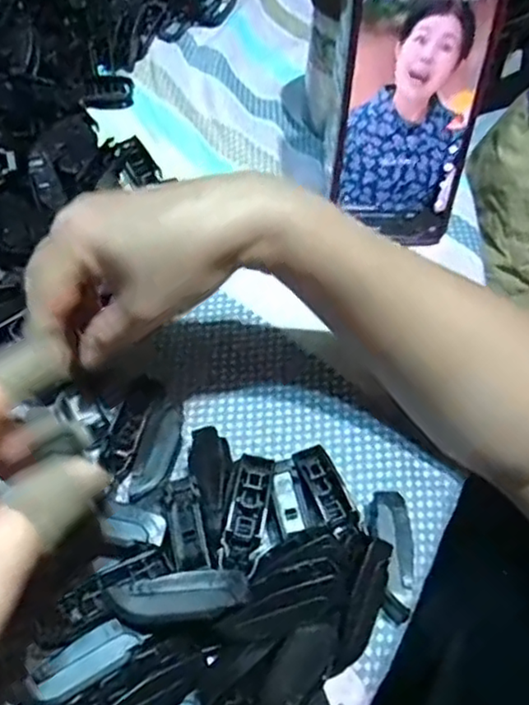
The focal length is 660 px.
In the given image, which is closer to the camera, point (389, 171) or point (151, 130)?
point (389, 171)

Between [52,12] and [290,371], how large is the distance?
14.33 inches

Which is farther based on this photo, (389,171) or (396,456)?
(389,171)

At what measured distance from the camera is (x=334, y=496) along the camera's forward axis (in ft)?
1.022

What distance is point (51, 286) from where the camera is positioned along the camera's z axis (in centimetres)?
27.5

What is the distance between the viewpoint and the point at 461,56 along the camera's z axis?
356 mm

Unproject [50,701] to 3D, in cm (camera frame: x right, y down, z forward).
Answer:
(-7.9, 12.8, 23.7)

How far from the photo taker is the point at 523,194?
1032 mm

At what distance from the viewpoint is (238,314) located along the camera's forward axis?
1.275 feet

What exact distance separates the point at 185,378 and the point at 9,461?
143mm

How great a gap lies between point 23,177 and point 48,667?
0.289 meters

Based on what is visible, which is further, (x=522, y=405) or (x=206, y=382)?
(x=206, y=382)

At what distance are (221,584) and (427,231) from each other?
0.270 meters

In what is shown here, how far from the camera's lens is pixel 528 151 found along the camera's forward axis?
1.019 metres

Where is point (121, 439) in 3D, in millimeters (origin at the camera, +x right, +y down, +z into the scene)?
(-71, 43, 324)

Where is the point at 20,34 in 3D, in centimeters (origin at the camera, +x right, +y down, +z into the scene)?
(-18.4, -23.9, 50.0)

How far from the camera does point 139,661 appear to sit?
0.250m

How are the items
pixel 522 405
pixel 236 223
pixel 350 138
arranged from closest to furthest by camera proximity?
1. pixel 236 223
2. pixel 522 405
3. pixel 350 138

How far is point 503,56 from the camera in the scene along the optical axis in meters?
1.716

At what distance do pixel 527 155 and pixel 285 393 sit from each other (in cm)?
83.2

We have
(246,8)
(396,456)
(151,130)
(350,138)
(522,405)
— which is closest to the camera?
(522,405)

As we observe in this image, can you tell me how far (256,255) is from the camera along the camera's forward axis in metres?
0.273

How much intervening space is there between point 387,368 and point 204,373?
4.11 inches
